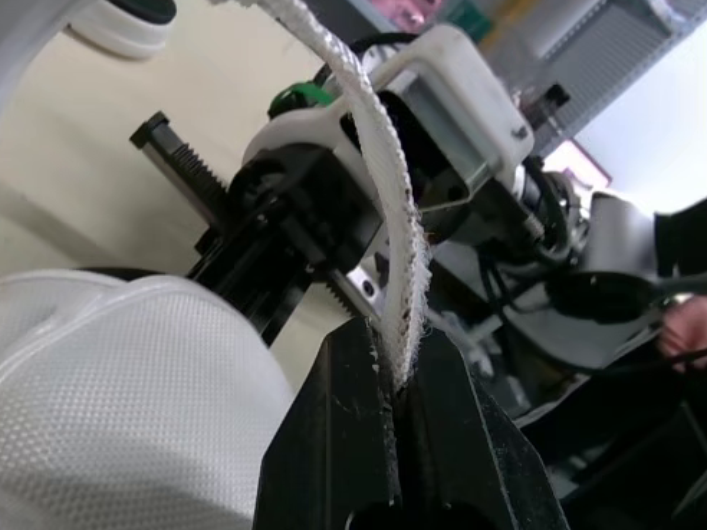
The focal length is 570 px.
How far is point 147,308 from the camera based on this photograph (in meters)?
0.126

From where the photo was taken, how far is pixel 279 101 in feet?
0.747

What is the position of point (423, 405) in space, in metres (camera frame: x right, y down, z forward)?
(0.008, 0.017, 0.067)

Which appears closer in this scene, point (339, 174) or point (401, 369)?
point (401, 369)

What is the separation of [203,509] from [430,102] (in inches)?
4.74

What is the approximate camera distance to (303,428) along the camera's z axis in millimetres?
65

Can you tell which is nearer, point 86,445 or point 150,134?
point 86,445

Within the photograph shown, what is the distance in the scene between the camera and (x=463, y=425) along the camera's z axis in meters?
0.065

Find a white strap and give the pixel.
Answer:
(394, 219)

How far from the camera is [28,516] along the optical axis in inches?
2.97

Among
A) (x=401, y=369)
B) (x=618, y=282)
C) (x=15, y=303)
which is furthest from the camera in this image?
(x=618, y=282)

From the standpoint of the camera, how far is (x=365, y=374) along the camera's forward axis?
0.070 m

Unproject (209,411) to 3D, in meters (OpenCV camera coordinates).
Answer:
(-0.029, 0.030, 0.113)

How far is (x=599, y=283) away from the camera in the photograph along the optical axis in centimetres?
34.0

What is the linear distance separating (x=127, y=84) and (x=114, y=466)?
265mm

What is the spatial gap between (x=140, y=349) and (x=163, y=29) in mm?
270

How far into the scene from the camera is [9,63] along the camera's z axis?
0.060 metres

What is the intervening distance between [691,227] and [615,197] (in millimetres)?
44
